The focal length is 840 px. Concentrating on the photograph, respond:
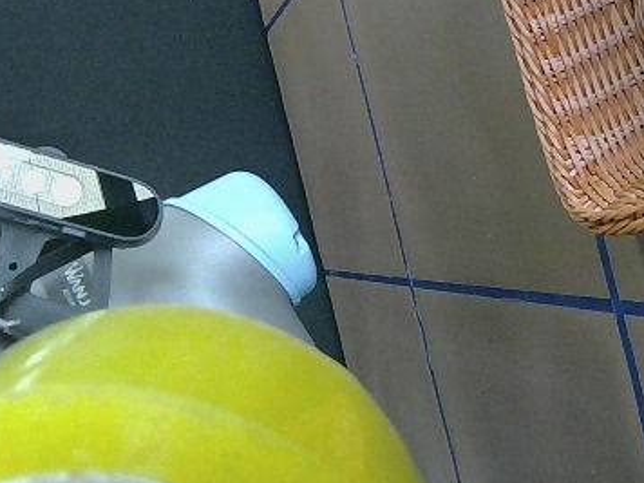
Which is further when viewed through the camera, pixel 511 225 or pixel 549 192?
pixel 511 225

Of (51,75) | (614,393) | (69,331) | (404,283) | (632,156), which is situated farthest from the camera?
(51,75)

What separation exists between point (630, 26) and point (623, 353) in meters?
0.23

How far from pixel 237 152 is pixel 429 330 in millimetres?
524

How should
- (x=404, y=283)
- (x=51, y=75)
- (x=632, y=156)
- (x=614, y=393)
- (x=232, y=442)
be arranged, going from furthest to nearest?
(x=51, y=75)
(x=404, y=283)
(x=614, y=393)
(x=632, y=156)
(x=232, y=442)

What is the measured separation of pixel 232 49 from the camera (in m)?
1.32

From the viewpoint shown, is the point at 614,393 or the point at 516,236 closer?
the point at 614,393

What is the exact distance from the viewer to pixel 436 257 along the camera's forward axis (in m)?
0.86

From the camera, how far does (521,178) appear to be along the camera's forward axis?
2.123ft

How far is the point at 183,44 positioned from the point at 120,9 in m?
0.11

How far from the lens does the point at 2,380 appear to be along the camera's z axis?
110mm

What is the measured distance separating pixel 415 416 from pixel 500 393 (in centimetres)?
28.8

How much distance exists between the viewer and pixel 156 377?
0.364 ft

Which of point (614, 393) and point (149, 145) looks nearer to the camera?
point (614, 393)

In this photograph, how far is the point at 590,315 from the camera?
0.60m

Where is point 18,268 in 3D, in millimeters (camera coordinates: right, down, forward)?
(-114, 10, 320)

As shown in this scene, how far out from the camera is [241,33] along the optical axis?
4.344 feet

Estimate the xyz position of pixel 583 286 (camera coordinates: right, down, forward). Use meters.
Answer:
(0.187, 0.032, 0.603)

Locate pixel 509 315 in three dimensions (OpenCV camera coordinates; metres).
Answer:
(0.162, 0.064, 0.733)

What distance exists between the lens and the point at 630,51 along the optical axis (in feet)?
1.50

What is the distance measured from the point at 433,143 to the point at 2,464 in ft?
2.34

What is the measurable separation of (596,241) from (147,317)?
19.15 inches

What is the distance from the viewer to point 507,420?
796 millimetres
